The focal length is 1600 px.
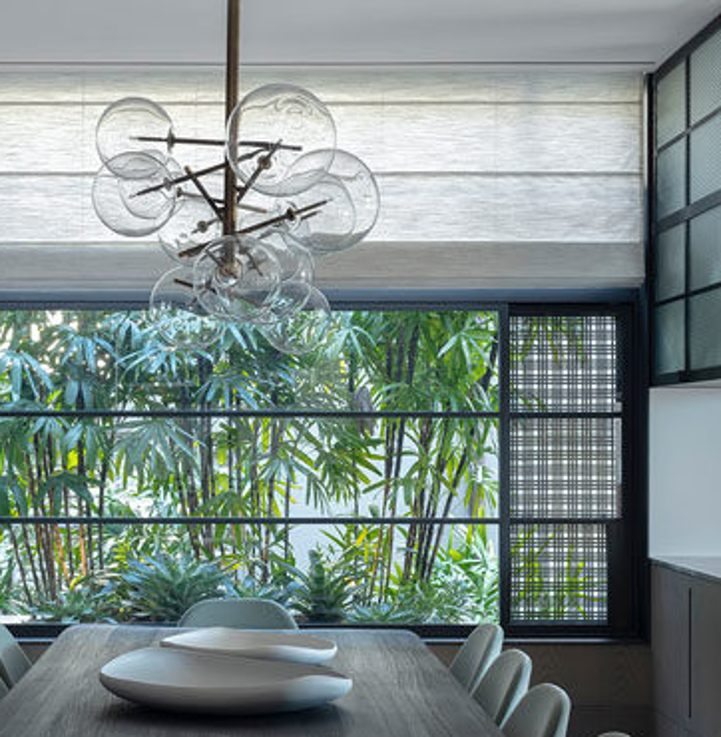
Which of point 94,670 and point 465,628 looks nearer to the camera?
point 94,670

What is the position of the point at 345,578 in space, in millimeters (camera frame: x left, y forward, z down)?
(61, 6615, 874)

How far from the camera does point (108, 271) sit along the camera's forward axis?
6.21 meters

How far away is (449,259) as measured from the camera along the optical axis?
20.7 ft

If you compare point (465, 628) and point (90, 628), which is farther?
point (465, 628)

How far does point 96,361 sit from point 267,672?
3067 mm

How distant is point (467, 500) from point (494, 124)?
1540mm

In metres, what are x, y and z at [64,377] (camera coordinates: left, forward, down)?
(1.23, 6.59, 0.04)

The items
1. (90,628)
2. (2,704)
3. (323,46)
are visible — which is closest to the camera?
(2,704)

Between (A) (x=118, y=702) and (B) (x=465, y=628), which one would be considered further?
(B) (x=465, y=628)

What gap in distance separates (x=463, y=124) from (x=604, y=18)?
85 centimetres

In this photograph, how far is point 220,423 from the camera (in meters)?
6.61

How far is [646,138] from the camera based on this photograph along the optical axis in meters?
6.44

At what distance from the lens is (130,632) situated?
4920mm

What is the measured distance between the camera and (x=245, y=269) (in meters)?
3.65

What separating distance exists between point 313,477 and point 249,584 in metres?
0.53

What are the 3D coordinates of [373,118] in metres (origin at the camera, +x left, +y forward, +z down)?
(-0.04, 6.31, -0.96)

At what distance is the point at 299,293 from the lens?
3767 mm

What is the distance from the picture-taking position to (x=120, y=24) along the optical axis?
5628mm

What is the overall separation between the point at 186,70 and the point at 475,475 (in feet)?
6.62

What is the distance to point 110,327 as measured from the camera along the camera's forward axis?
6592 mm

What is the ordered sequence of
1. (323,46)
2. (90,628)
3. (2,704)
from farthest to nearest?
(323,46), (90,628), (2,704)

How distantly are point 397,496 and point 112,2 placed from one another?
7.95ft
